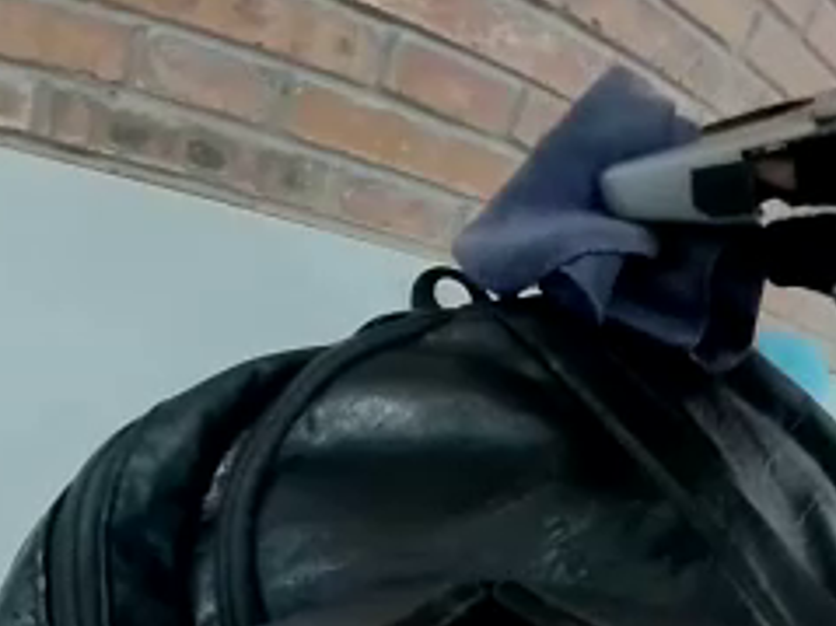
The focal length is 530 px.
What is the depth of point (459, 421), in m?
0.16
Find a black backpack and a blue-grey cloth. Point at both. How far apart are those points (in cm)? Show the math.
Black backpack: at (473, 442), depth ≈ 15.5 cm
Blue-grey cloth: at (683, 288), depth ≈ 21.3 cm
Difference across the image ≈ 10.2 cm
Depth difference = 21.3 - 15.5 = 5.8 cm
Distance = sqrt(difference across the image^2 + depth difference^2) = sqrt(10.2^2 + 5.8^2) = 11.7 cm
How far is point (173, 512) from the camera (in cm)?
12.2
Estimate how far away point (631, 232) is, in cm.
20.7
